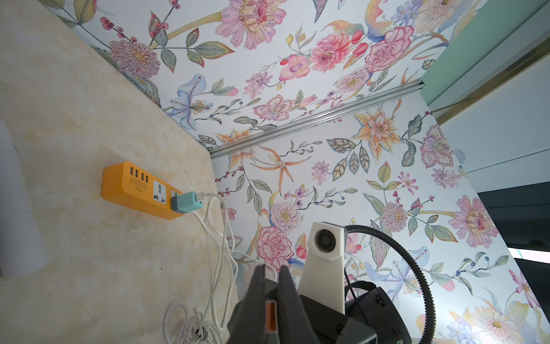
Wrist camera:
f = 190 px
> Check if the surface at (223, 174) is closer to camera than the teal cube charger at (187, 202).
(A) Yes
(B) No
B
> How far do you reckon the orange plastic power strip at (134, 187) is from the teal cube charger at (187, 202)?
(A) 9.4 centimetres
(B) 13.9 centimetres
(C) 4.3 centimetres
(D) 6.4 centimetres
A
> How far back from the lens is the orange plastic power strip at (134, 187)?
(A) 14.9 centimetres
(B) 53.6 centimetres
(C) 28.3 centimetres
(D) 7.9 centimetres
C
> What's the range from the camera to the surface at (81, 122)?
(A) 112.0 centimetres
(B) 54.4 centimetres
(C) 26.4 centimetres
C
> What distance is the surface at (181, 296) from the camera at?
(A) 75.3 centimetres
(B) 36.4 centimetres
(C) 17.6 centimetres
B
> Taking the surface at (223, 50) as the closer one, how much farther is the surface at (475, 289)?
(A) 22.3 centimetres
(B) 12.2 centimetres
A
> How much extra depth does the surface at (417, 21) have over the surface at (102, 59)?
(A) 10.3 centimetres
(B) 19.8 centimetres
B
